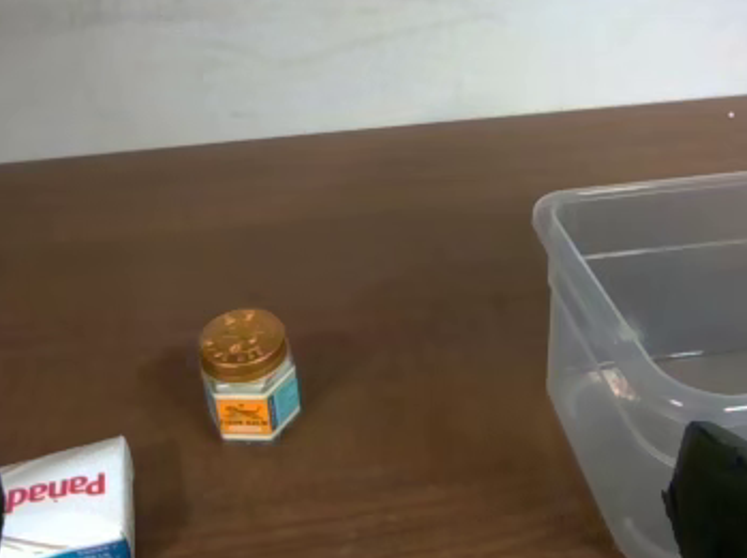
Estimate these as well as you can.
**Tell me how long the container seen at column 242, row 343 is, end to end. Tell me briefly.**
Measured along its longest side, the container seen at column 242, row 343 is about 60 millimetres.

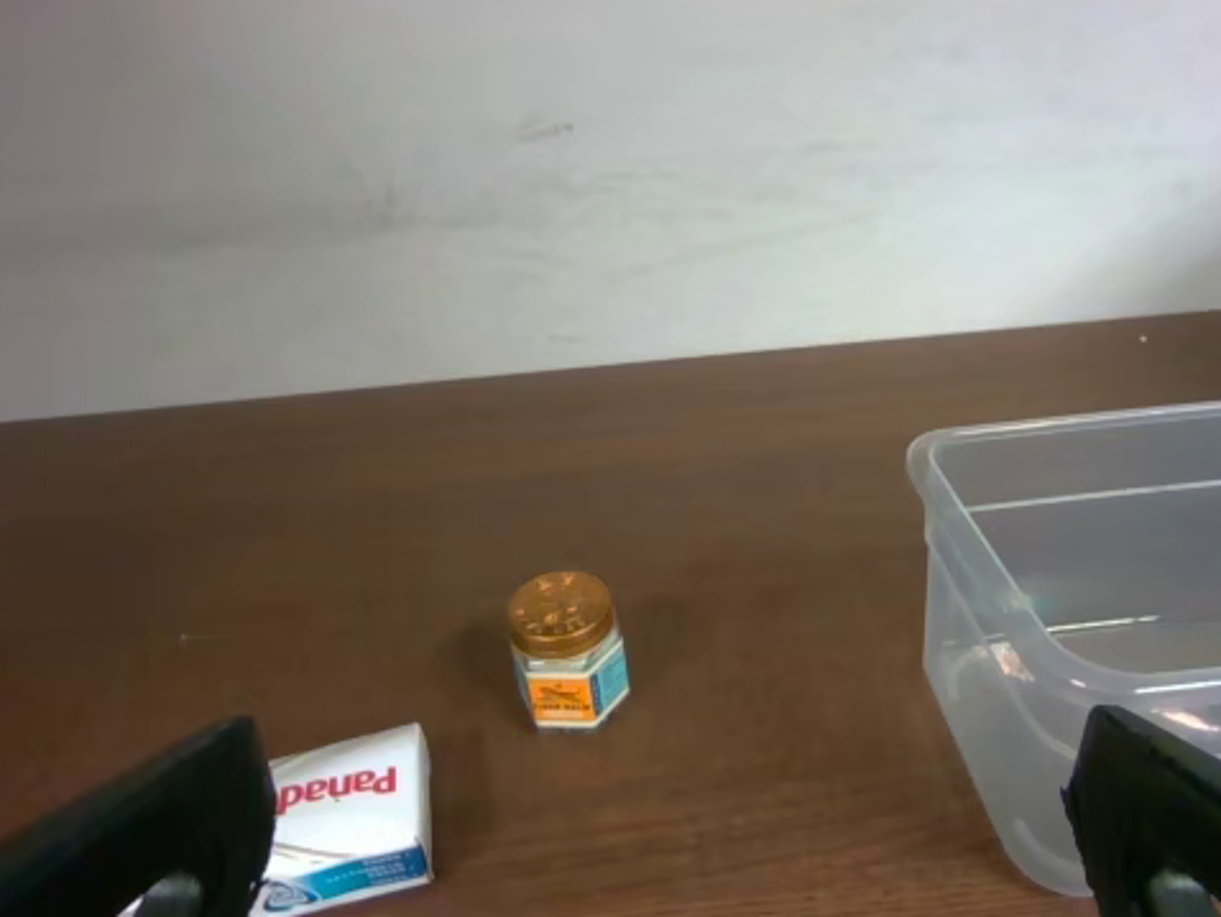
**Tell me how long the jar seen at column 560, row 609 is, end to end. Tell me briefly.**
Measured along its longest side, the jar seen at column 560, row 609 is about 59 millimetres.

